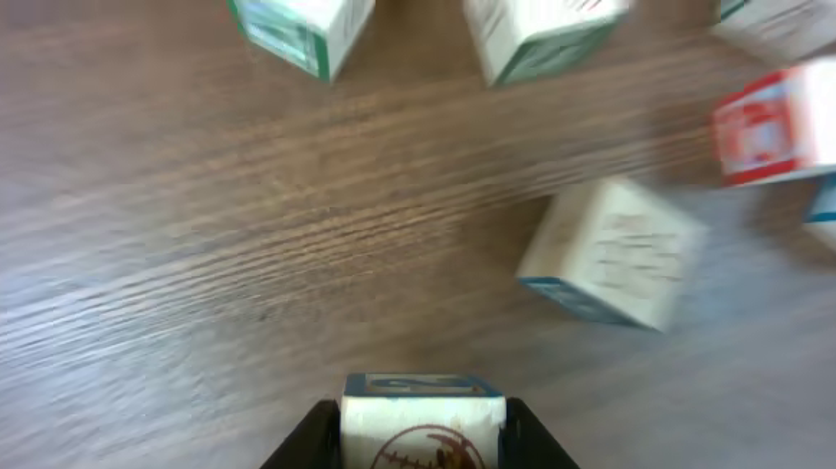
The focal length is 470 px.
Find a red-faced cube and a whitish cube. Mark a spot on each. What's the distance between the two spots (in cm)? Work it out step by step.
Red-faced cube: pixel (794, 123), depth ≈ 12.9 cm
Whitish cube: pixel (422, 463), depth ≈ 7.9 cm
Offset across the image ≈ 12.7 cm
Depth offset = 12.9 - 7.9 = 5.0 cm
Straight-line distance = √(offset across the image² + depth offset²) = √(12.7² + 5.0²) = 13.6 cm
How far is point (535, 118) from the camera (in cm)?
14.8
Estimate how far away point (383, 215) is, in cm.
14.0
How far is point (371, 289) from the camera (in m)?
0.139
